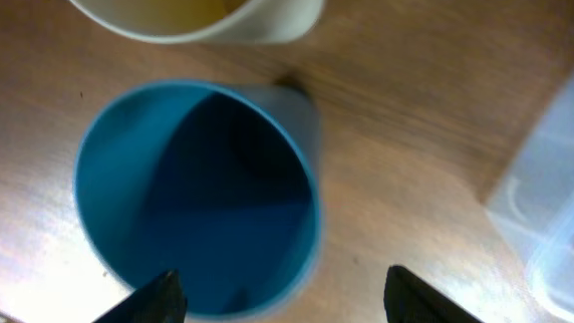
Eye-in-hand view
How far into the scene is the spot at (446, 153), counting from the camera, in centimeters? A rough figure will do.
25 centimeters.
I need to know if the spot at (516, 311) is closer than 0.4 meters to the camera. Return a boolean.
True
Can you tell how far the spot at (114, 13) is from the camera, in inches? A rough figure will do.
4 inches.
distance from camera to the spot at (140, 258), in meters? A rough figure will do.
0.14 meters.
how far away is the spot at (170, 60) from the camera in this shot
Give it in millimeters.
270 millimeters.
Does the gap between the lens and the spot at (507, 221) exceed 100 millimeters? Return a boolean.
True
